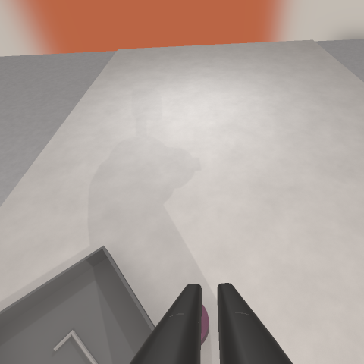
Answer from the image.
Up or down relative to the camera picture to get the arm pointing at the hex key? Tell me briefly.
Answer: Camera frame says down.
How far is the fingertip position from the tray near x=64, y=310 (millimeters)? Tell me briefly.
Answer: Distance is 336 millimeters.
What's the forward offset of the hex key from the fingertips along the tool axis (millimeters)? Tell me briefly.
Answer: Something like 145 millimeters.
